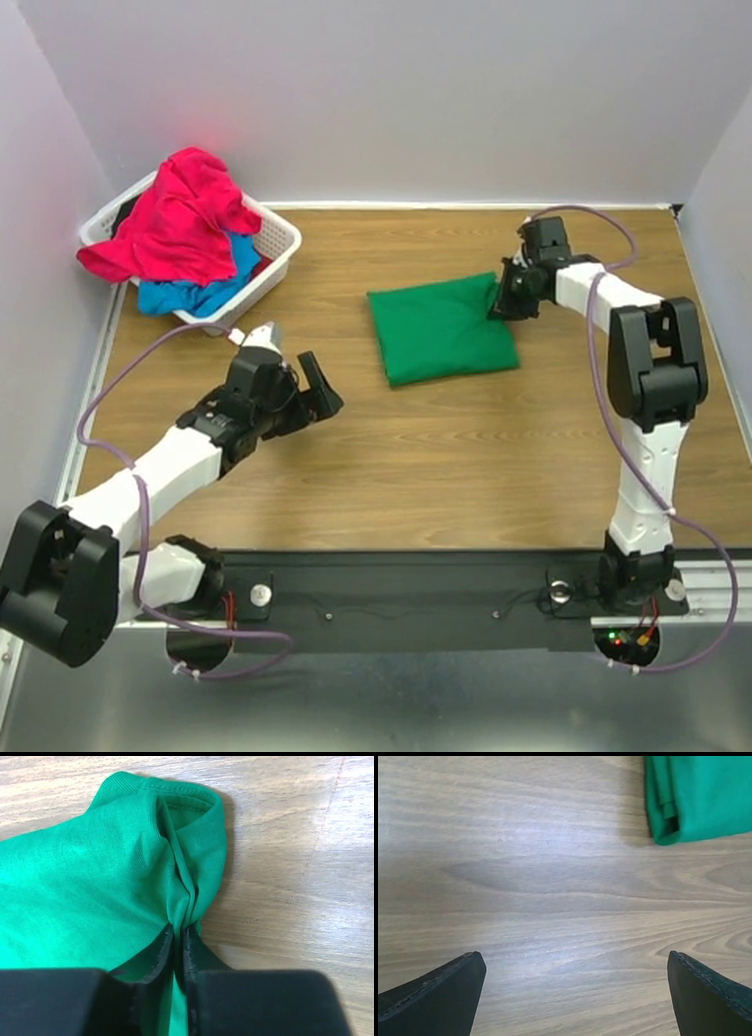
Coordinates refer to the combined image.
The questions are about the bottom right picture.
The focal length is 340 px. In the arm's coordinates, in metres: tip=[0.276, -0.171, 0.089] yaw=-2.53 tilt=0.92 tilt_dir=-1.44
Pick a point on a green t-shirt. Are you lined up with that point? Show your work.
Green t-shirt: at (739, 770)
Going straight down, the gripper lands at: (514, 936)
Offset right in the image ≈ 0.177 m
Offset up in the image ≈ 0.122 m
Image right, in the arm's axes = (cos(yaw), sin(yaw)) = (cos(-2.53), sin(-2.53)) = (-0.819, -0.574)
Image up, in the arm's axes = (-sin(yaw), cos(yaw)) = (0.574, -0.819)
Move = offset right × image right + offset up × image up = 0.177 × (-0.819, -0.574) + 0.122 × (0.574, -0.819) = (-0.075, -0.202) m
Goal = tip + move = (0.276, -0.171) + (-0.075, -0.202) = (0.201, -0.373) m
Distance to move = √((-0.075)² + (-0.202)²) = 0.215 m
Lined up (within 0.02 m)? 0.215 ≥ 0.02, so no
